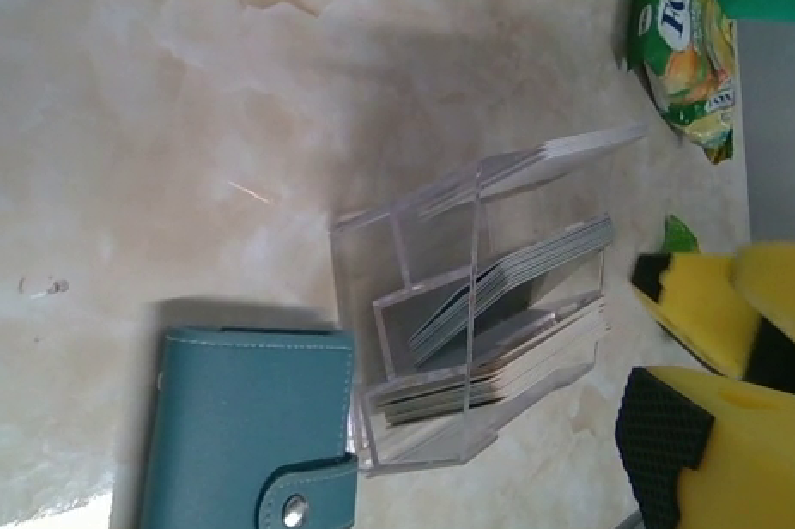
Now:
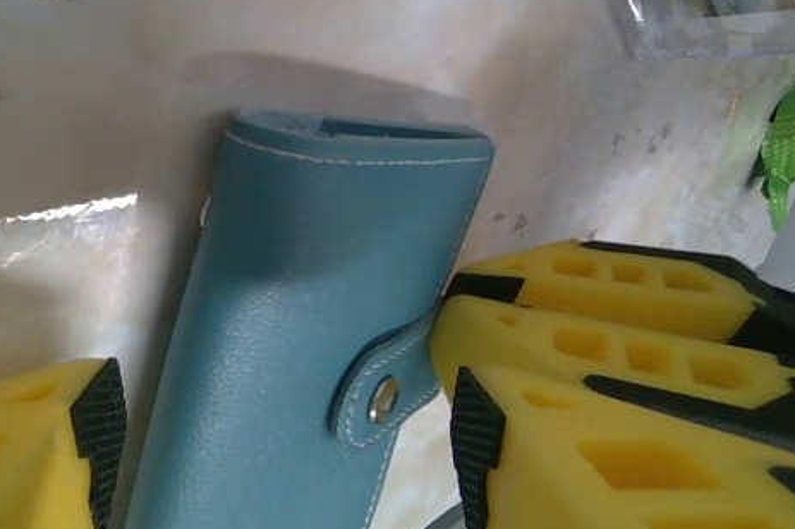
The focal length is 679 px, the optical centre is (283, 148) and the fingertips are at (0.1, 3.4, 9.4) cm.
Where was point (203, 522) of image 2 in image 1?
out of view
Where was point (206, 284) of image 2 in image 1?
[158, 425]
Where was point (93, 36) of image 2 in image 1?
[77, 306]
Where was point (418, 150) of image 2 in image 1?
[287, 340]
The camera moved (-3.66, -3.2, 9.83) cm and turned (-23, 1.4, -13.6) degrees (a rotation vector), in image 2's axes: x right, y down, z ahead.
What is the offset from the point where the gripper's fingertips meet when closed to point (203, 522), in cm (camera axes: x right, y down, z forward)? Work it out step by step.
Match in image 1: out of view, so can't triangulate
Depth ≈ 11.2 cm
Right of the camera = (x − centre x) × depth / focal length = (203 − 283) × 11.2 / 679 = -1.3 cm
Down from the camera = (y − centre y) × depth / focal length = (522 − 148) × 11.2 / 679 = 6.2 cm
From the fingertips = (right, down, depth) − fingertips = (-1.3, 6.2, 11.2) − (0.1, 3.4, 9.4) = (-1.4, 2.8, 1.8) cm
Between the fingers? no
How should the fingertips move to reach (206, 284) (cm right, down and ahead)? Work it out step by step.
Match in image 1: (158, 425)
Lens distortion: small
Without the rotation = (158, 425) rotated by (23, -1.4, 13.6) degrees = (123, 105)
Shift in y = 105 − 284 = -179 px
Pixels from centre = 105 − 148 = -43 px
Depth = (focal length × move down − pixels from centre × move ahead) / shift = (679 × (-3.2) − (-43) × 9.83) / (-179) = (-2172.8 − (-422.69)) / (-179) = -1750.11 / (-179) = 9.8 cm
Right of the camera = (x − centre x) × depth / focal length = (206 − 283) × 9.8 / 679 = -1.1 cm
Down from the camera = (y − centre y) × depth / focal length = (284 − 148) × 9.8 / 679 = 2.0 cm
From the fingertips = (right, down, depth) − fingertips = (-1.1, 2.0, 9.8) − (0.1, 3.4, 9.4) = (-1.2, -1.4, 0.4) cm
Between the fingers? maybe
